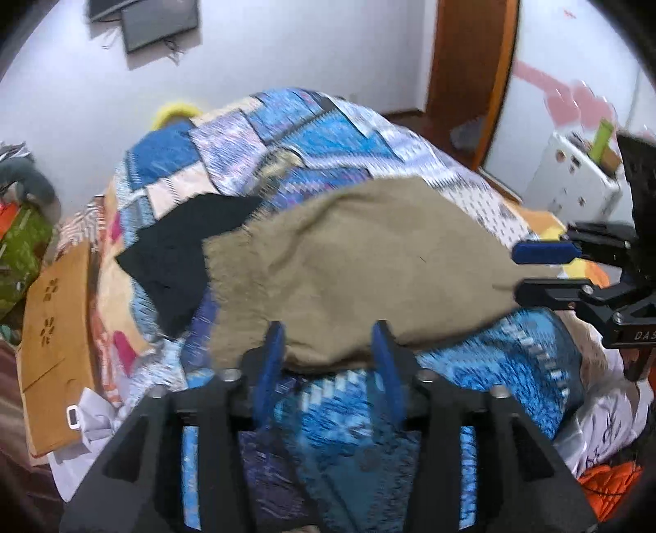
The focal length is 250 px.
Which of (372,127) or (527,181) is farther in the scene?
(527,181)

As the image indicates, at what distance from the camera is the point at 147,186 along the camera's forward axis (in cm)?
47.3

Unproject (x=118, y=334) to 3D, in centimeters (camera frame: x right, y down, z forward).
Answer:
(-32.2, 10.7, 27.2)

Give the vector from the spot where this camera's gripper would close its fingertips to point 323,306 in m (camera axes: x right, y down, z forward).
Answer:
(-0.004, -0.004, 0.055)

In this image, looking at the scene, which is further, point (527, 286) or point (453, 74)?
point (453, 74)

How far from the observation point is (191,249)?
392mm

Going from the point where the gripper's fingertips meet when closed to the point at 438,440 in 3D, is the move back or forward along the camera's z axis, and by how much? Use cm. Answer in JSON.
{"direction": "back", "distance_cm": 8.2}

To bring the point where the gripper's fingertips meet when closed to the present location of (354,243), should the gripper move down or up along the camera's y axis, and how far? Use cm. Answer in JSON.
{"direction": "up", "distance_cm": 5.3}

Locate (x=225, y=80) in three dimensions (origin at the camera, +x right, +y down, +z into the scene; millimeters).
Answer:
(-588, -1037, 1056)

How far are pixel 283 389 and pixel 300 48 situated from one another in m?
1.738

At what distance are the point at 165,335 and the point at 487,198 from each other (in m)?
0.601

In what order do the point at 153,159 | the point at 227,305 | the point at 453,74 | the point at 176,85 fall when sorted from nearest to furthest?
1. the point at 227,305
2. the point at 153,159
3. the point at 176,85
4. the point at 453,74

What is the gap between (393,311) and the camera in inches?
6.67

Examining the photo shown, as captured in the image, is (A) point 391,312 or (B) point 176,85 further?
(B) point 176,85

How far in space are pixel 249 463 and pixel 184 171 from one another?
0.615m

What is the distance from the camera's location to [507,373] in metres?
0.131

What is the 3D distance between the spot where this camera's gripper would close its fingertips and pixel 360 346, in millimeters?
43

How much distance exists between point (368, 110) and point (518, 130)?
1.028m

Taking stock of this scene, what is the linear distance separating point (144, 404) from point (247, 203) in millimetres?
400

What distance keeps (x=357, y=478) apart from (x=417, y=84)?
2.672 m

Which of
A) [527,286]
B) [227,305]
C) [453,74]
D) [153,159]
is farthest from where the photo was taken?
[453,74]

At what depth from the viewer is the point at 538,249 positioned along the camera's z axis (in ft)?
0.432

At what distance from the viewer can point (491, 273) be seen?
205 mm

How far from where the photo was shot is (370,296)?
178 mm

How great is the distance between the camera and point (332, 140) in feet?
1.608

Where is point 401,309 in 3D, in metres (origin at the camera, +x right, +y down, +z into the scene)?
(0.050, 0.032, 0.170)

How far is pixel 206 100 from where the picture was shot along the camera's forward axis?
1.076 metres
